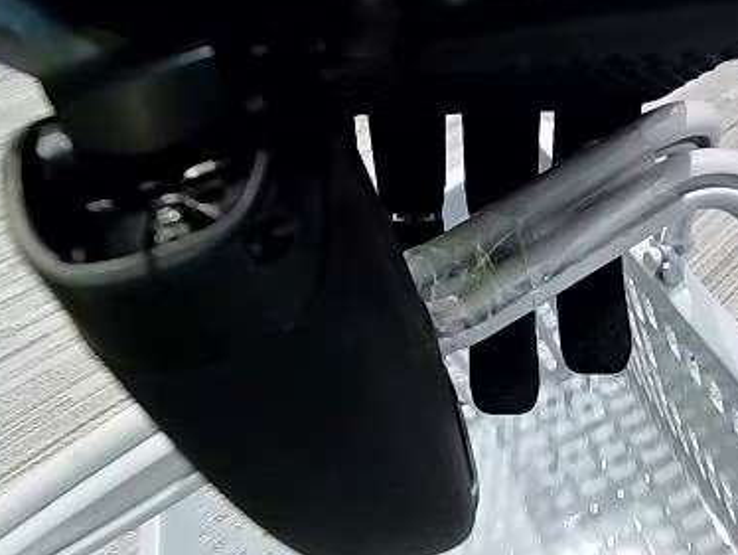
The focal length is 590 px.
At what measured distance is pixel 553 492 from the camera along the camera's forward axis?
0.400 meters

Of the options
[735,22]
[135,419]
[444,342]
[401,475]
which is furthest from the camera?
[135,419]

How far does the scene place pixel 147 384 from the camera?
6.4 centimetres

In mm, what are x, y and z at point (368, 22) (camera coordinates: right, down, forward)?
(0, -24, 58)

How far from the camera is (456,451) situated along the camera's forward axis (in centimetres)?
8.3

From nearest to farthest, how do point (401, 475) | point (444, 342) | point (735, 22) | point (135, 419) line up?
point (735, 22), point (401, 475), point (444, 342), point (135, 419)

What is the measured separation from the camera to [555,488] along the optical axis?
40.0cm

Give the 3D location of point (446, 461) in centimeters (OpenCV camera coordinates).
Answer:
(1.1, 2.6, 8.1)

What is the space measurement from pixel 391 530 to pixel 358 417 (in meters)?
0.023

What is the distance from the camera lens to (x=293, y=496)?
3.03 inches

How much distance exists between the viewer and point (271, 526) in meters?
0.082

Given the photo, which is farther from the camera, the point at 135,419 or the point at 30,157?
the point at 135,419

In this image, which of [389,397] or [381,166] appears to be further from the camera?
[381,166]

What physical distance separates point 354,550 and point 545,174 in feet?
0.218

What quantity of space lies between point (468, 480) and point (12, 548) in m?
0.107

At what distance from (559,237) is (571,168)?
1.2 cm

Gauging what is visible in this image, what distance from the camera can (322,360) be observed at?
6.5cm

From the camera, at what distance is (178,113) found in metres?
0.061

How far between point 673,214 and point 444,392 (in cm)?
5.5

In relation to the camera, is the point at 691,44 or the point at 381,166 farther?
the point at 381,166

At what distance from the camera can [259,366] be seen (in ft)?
0.209

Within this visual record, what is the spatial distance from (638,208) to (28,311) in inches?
63.33

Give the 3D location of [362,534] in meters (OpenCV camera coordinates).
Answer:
(-0.001, 0.036, 0.083)
